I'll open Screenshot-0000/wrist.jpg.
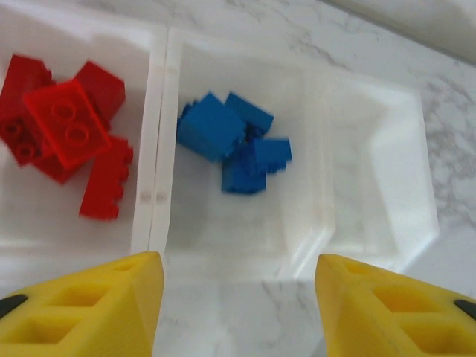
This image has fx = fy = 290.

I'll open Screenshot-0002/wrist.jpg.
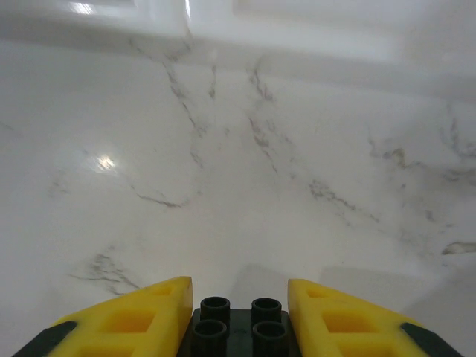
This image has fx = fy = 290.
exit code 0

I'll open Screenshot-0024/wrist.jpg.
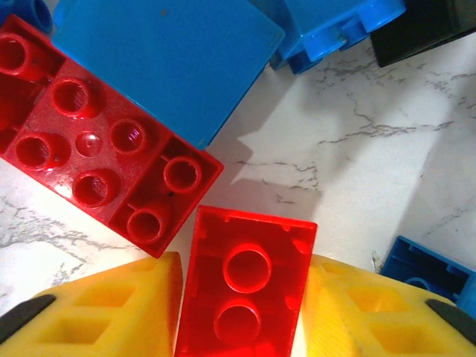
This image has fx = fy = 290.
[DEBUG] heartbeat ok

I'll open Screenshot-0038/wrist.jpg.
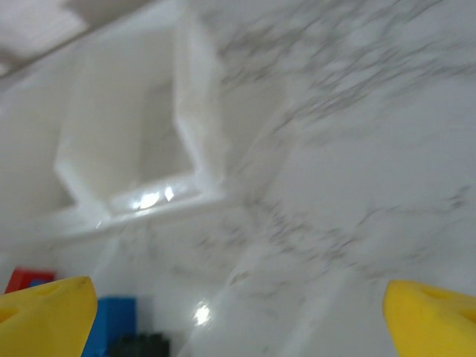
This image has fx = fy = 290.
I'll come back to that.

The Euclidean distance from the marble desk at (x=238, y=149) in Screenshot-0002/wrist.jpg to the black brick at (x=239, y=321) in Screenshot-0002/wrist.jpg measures 65 millimeters.
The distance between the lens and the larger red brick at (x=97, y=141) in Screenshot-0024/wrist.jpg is 73 millimeters.
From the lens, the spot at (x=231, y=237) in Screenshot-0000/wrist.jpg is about 269 millimeters away.
